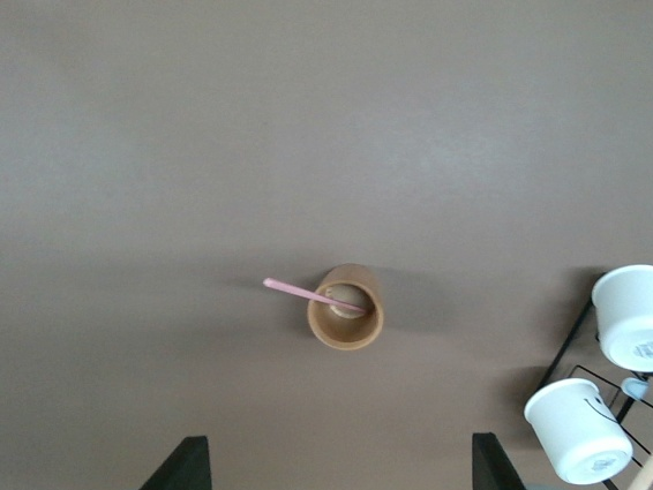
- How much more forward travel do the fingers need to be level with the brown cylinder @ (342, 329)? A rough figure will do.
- 0.39 m
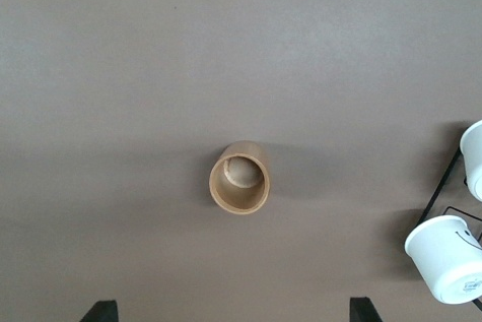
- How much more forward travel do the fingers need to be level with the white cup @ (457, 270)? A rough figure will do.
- 0.31 m
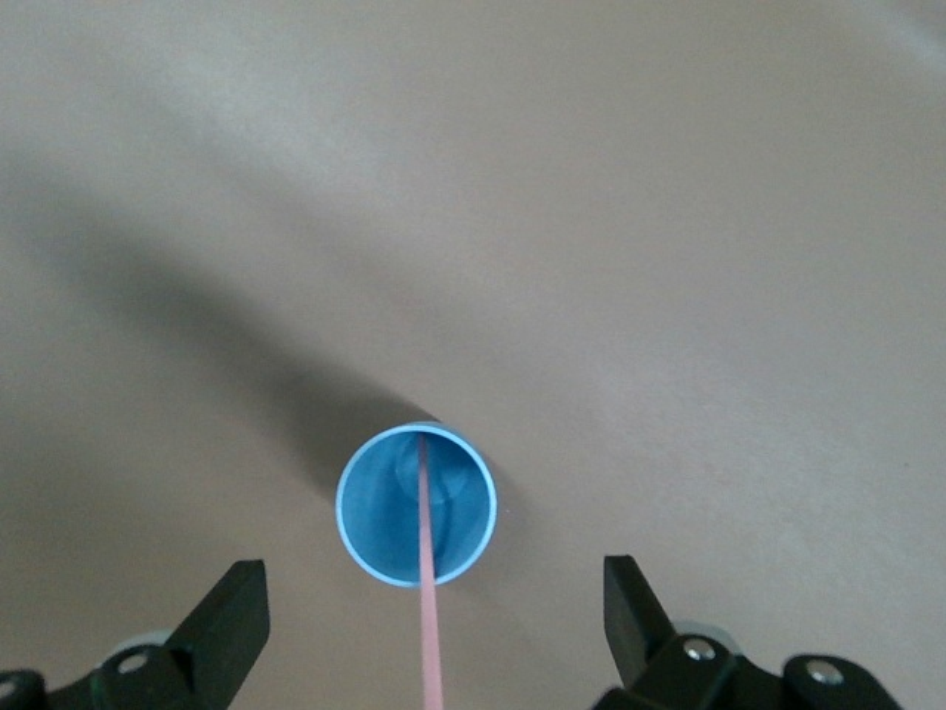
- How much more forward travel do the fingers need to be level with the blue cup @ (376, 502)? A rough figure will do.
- 0.17 m
